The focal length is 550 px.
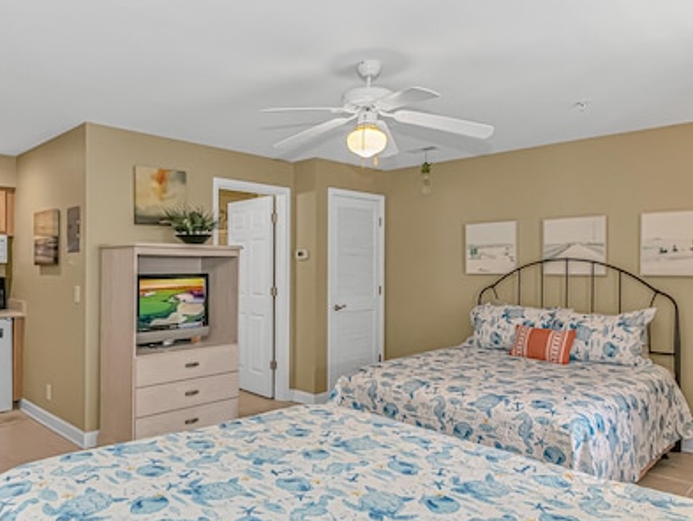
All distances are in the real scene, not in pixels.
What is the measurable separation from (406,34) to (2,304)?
4620 millimetres

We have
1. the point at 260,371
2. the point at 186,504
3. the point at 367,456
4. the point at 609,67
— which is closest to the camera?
the point at 186,504

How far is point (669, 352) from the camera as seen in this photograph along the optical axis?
14.9ft

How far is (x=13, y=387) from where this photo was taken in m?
4.80

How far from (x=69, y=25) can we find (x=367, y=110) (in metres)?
1.48

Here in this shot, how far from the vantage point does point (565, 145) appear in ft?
16.5

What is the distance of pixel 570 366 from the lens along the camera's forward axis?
13.8 feet

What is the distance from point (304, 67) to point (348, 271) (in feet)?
9.75

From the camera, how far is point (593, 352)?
14.3 feet

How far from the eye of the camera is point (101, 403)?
3977mm

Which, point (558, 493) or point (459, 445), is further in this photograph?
point (459, 445)

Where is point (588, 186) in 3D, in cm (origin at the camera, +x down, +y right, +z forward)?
(-61, 196, 490)

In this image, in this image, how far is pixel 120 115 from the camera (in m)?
3.82

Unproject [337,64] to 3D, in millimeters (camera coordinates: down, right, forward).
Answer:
(-1037, -59, 2969)

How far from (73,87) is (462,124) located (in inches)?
89.8

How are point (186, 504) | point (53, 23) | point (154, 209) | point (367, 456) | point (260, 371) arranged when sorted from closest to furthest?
1. point (186, 504)
2. point (367, 456)
3. point (53, 23)
4. point (154, 209)
5. point (260, 371)

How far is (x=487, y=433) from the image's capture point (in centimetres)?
311

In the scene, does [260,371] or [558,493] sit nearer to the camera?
[558,493]

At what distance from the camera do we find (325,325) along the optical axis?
5.50 meters

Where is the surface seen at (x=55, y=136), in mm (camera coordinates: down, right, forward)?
(-1040, -2448, 4372)

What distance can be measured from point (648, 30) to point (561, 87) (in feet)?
2.58

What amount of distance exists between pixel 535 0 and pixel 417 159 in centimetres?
320

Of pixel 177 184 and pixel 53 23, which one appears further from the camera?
pixel 177 184
